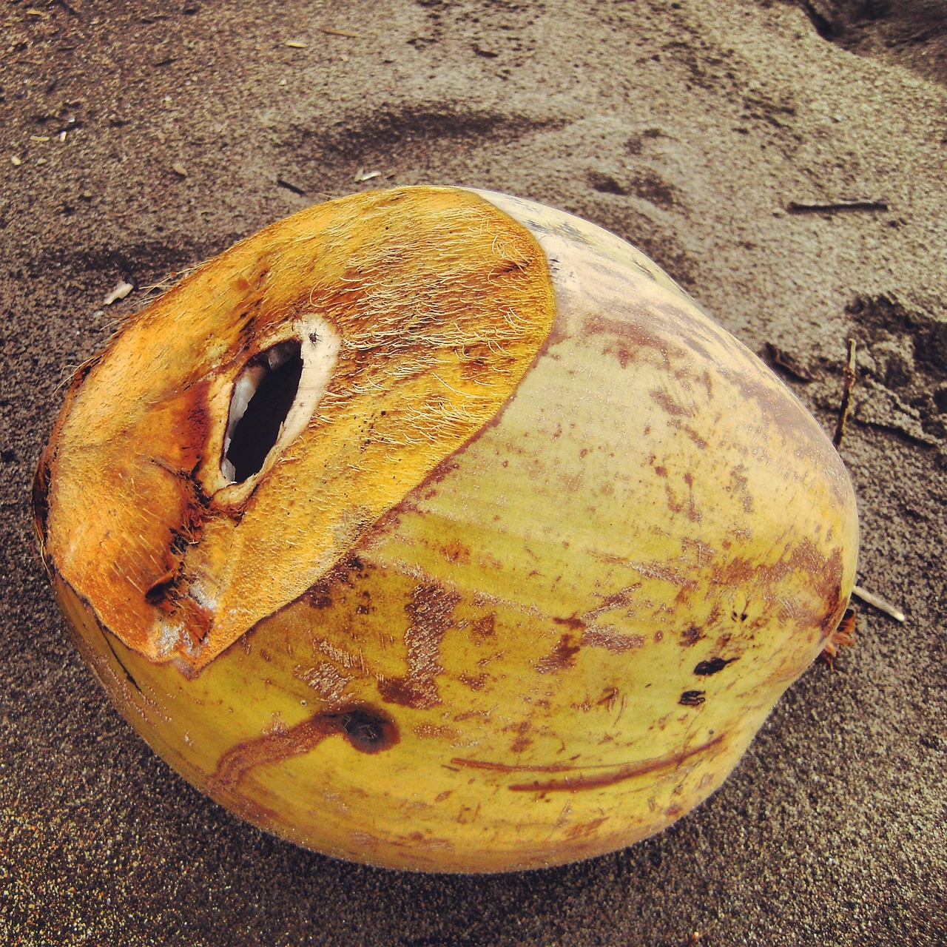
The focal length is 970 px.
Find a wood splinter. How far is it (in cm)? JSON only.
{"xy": [846, 396], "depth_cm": 38.5}
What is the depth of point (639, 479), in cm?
24.9
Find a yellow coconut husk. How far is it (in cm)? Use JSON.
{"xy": [443, 534], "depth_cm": 24.2}
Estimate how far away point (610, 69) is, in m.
0.468
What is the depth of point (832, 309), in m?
0.418
